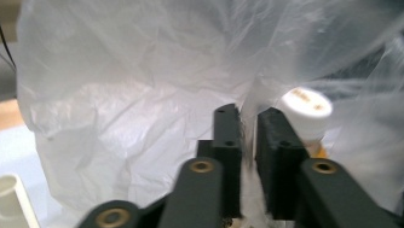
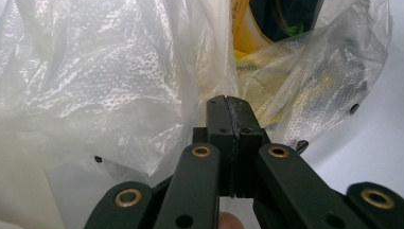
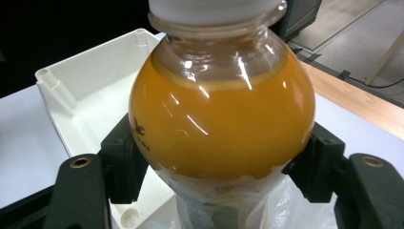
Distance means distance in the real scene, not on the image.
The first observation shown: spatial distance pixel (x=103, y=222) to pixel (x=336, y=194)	0.054 m
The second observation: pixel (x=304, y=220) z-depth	0.048 m
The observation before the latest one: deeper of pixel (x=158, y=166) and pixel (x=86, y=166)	Pixel (x=86, y=166)
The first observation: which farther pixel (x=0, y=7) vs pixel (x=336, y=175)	Pixel (x=0, y=7)
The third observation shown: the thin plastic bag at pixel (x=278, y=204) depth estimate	0.245 m
